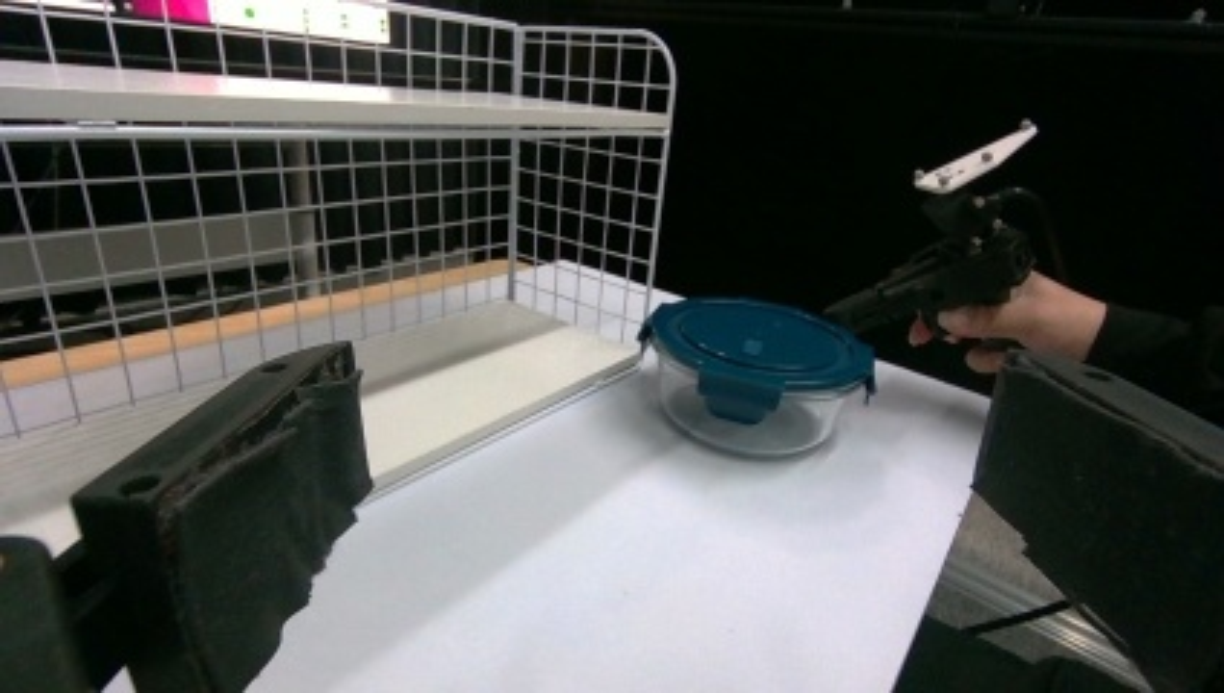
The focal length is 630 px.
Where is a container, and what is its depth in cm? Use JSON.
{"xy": [754, 371], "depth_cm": 38.4}
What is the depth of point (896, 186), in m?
1.146
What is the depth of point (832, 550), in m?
0.333
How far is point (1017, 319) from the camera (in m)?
0.431
